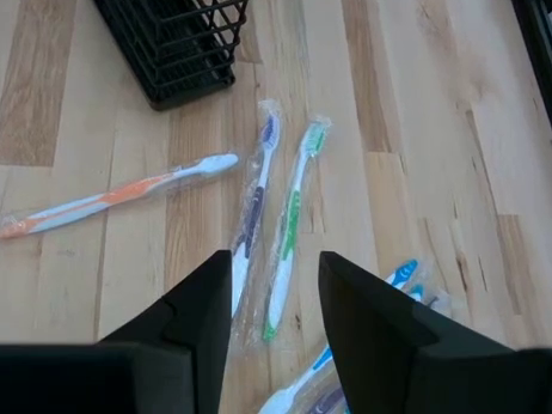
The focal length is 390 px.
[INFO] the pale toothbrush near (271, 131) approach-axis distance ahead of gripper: 231 mm.
